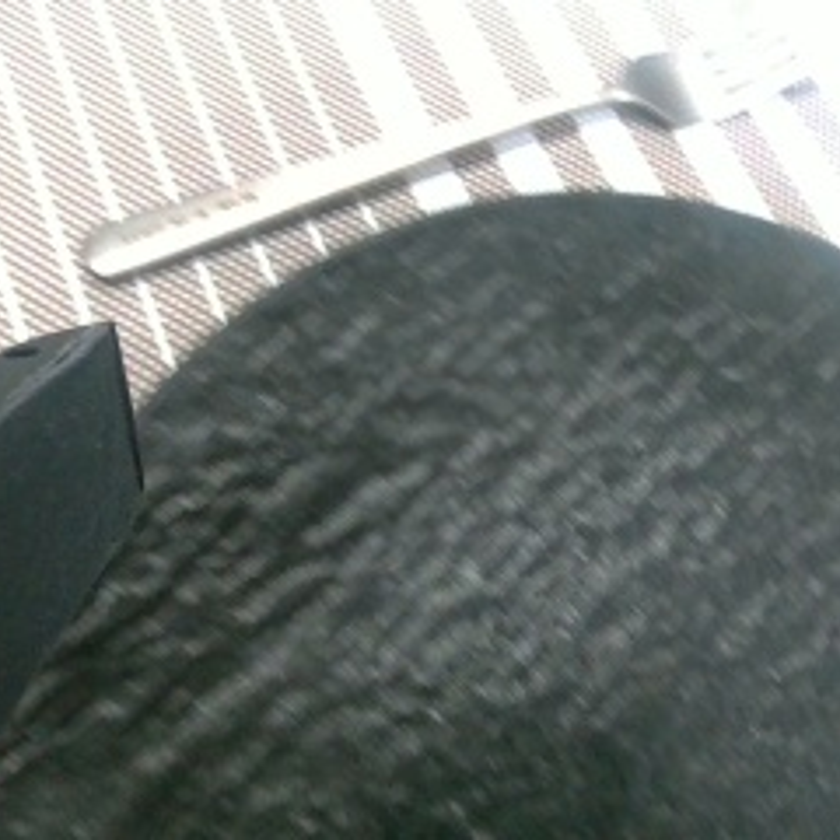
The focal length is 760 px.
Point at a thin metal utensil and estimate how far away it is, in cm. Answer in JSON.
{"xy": [694, 85], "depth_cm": 19.3}
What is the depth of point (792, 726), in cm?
13.7
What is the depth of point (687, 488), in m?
0.148
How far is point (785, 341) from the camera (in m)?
0.155
